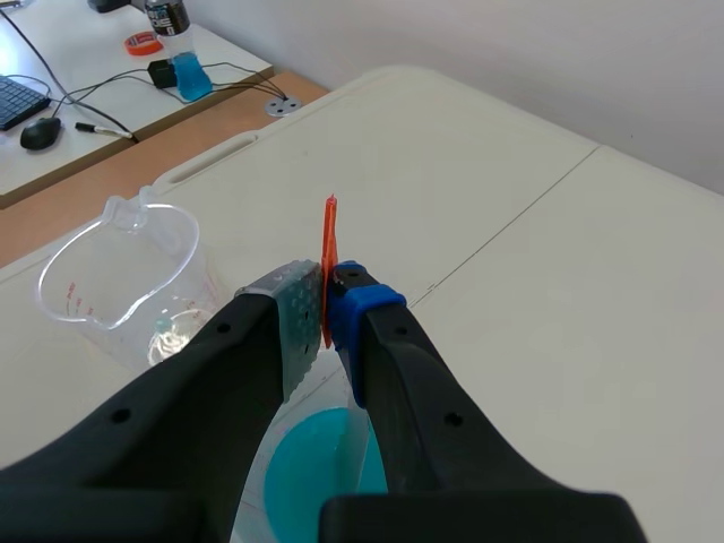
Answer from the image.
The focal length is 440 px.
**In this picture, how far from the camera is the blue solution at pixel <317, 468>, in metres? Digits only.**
0.22

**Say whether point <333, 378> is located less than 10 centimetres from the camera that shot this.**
No

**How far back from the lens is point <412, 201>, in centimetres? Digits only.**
38

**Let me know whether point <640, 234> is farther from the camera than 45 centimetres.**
No

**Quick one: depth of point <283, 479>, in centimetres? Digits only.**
22

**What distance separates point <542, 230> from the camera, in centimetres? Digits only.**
35

